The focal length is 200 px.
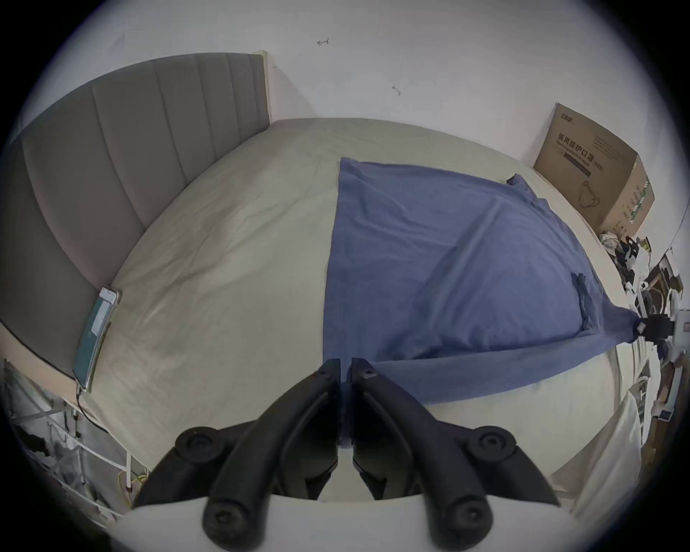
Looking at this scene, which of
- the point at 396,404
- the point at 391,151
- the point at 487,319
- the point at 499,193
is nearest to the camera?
the point at 396,404

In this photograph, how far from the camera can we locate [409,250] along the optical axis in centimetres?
23.9

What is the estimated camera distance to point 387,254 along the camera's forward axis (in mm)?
234

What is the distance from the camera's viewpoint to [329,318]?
0.611 ft

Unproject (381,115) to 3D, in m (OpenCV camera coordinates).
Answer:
(0.165, -0.747, 0.747)

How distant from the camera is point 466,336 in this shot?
0.17m

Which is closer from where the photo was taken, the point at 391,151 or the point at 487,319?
the point at 487,319

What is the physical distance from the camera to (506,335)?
172 millimetres

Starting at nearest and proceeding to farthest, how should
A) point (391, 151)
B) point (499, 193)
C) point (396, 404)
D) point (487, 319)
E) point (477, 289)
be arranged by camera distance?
1. point (396, 404)
2. point (487, 319)
3. point (477, 289)
4. point (499, 193)
5. point (391, 151)

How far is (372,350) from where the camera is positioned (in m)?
0.17

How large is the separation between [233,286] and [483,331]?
0.27 meters

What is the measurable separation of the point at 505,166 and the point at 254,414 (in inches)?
39.72

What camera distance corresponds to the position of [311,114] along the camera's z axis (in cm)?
75.2

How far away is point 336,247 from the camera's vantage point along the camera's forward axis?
23.8 cm

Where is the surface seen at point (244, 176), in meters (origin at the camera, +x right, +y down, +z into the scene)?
(-0.209, -0.210, 0.361)

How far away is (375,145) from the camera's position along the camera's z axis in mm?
486

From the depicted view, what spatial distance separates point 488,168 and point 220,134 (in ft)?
2.75

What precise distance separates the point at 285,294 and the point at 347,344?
3.14 inches

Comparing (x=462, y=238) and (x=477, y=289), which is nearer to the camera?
(x=477, y=289)

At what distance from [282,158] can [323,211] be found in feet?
0.83

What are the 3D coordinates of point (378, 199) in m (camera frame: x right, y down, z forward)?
(0.052, -0.120, 0.301)

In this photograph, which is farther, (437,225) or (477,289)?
(437,225)

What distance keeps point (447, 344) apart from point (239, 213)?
1.070ft
